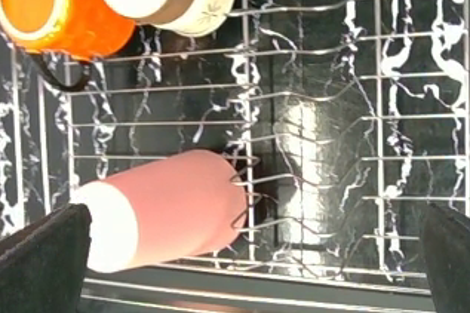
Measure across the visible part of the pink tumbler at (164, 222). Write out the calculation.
True size ≈ 7.0 cm
Edge pixels: (150, 164), (174, 259)
Size in pixels = √((174 − 150)² + (259 − 164)²) = 98 px
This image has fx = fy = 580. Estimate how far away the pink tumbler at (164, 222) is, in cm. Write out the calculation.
Depth = focal length × true size / size in pixels = 580 × 7.0 / 98 = 41.4 cm
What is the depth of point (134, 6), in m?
0.415
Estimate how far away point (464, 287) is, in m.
0.121
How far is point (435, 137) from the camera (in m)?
0.444
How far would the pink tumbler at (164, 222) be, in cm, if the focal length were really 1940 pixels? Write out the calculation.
Depth = focal length × true size / size in pixels = 1940 × 7.0 / 98 = 138.6 cm
